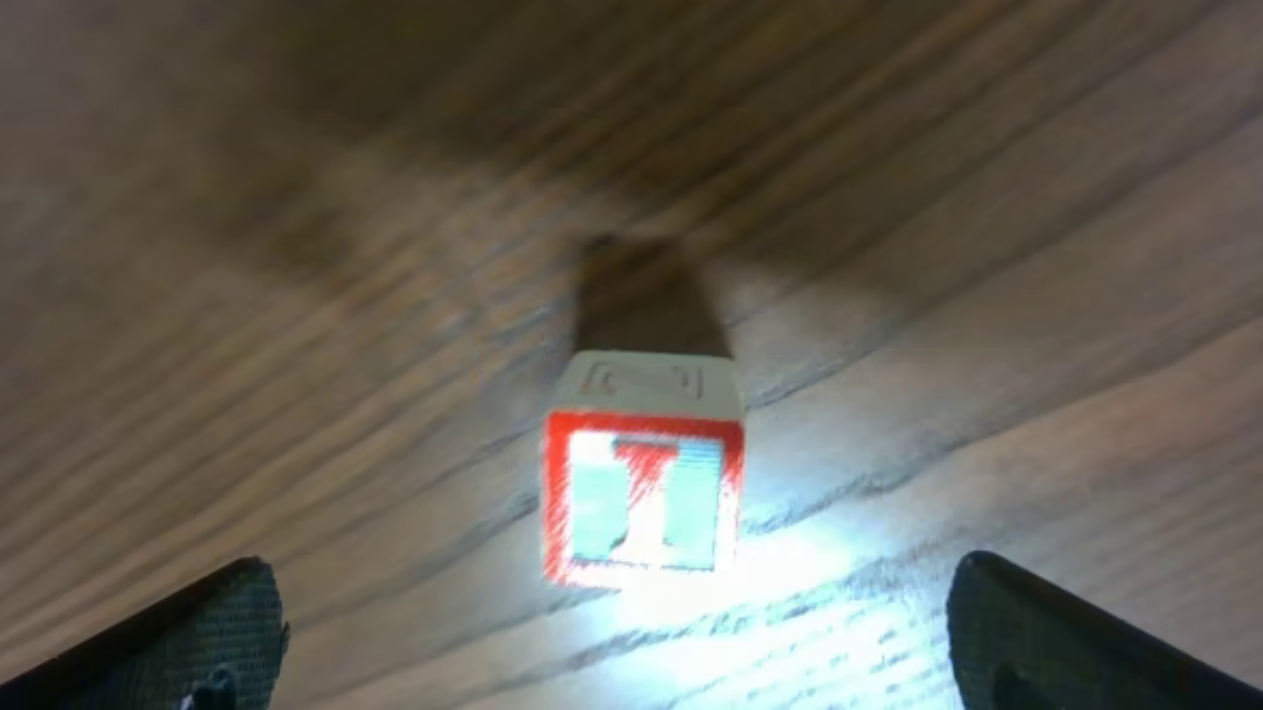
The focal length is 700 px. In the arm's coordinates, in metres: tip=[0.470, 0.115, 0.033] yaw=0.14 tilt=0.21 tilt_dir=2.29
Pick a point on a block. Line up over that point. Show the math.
Block: pixel (644, 418)
Spot straight below the gripper: (611, 560)
Gap right in the picture: about 0.004 m
Gap up in the picture: about 0.024 m
Picture right, in the arm's axes = (cos(yaw), sin(yaw)) = (cos(0.14), sin(0.14)) = (0.990, 0.140)
Picture up, in the arm's axes = (-sin(yaw), cos(yaw)) = (-0.140, 0.990)
Move = gap right * picture right + gap up * picture up = 0.004 * (0.990, 0.140) + 0.024 * (-0.140, 0.990) = (0.001, 0.024) m
New position = tip + move = (0.470, 0.115) + (0.001, 0.024) = (0.471, 0.139) m
Length of the move = sqrt(0.001^2 + 0.024^2) = 0.024 m
Lined up before the move (within 0.02 m)? 0.024 >= 0.02, so no
